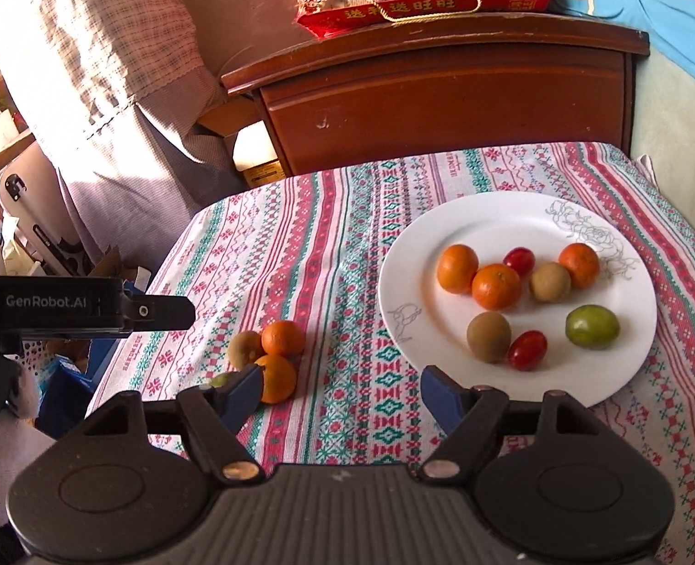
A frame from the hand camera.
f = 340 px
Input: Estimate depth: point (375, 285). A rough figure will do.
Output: 26 cm from the camera.
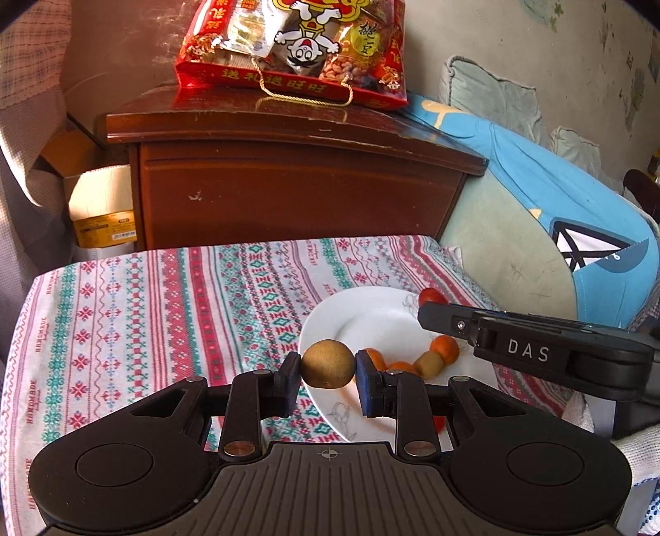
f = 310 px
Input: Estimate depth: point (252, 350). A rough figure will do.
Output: 26 cm from the camera.
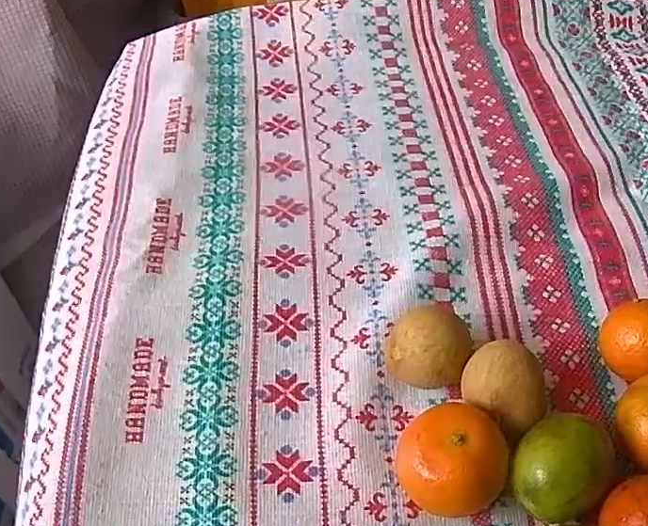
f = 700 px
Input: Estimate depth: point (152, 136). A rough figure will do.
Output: 32 cm from the camera.
